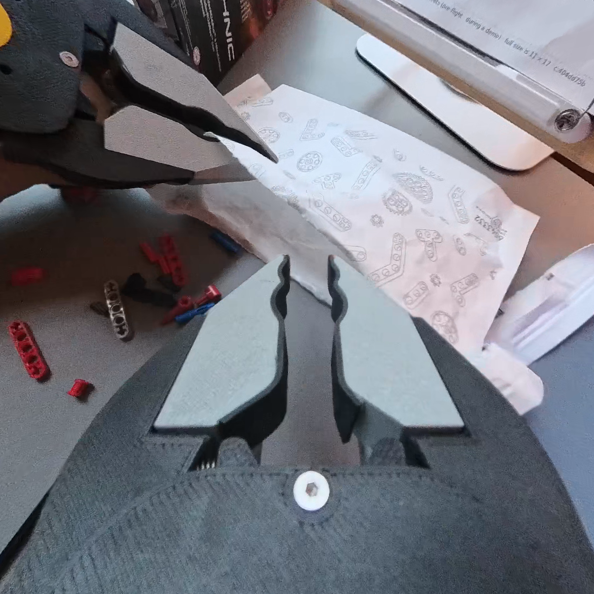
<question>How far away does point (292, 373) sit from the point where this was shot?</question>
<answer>Around 178 millimeters.</answer>
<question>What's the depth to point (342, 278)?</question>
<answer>Approximately 114 millimeters.</answer>
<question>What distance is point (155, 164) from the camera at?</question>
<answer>Point (155, 164) sits about 147 millimeters away.</answer>
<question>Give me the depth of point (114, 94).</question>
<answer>Somewhere near 156 millimeters.</answer>
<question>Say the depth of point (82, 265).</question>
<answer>Close to 198 millimeters.</answer>
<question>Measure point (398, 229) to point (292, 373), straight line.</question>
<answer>Around 110 millimeters, point to point.</answer>
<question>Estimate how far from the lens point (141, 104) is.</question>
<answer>Maybe 155 millimeters.</answer>
